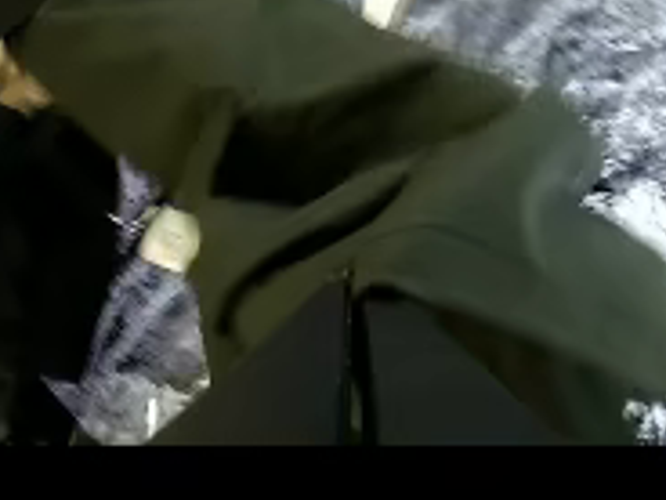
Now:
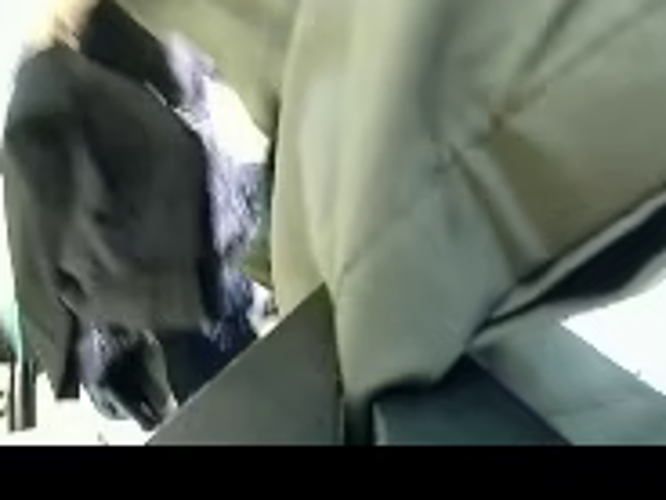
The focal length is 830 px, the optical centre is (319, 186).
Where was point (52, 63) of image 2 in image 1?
[19, 121]
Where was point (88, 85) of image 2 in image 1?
[47, 151]
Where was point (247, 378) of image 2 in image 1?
on the gripper
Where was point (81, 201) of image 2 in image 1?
[0, 240]
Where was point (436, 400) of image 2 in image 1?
on the gripper
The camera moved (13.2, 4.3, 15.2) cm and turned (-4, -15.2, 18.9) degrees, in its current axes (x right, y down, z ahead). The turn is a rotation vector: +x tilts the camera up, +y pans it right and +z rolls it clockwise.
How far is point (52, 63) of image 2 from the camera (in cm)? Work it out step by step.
Same point in image 1: (19, 121)
Lens distortion: small
With the camera's turn undone = (19, 121) rotated by (4, 15.2, -18.9) degrees = (233, 129)
Shift in x = 233 - 52 = 181 px
Pixels from centre = 233 - 319 = -86 px
Depth = (focal length * move right - pixels from centre * move ahead) / shift = (830 * 13.2 - (-86) * 15.2) / 181 = (10956 - (-1307.2)) / 181 = 12263.2 / 181 = 67.8 cm
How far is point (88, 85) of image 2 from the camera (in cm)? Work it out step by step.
Same point in image 1: (47, 151)
Lens distortion: small
With the camera's turn undone = (47, 151) rotated by (4, 15.2, -18.9) degrees = (266, 147)
Shift in x = 266 - 88 = 178 px
Pixels from centre = 266 - 319 = -53 px
Depth = (focal length * move right - pixels from centre * move ahead) / shift = (830 * 13.2 - (-53) * 15.2) / 178 = (10956 - (-805.6)) / 178 = 11761.6 / 178 = 66.1 cm
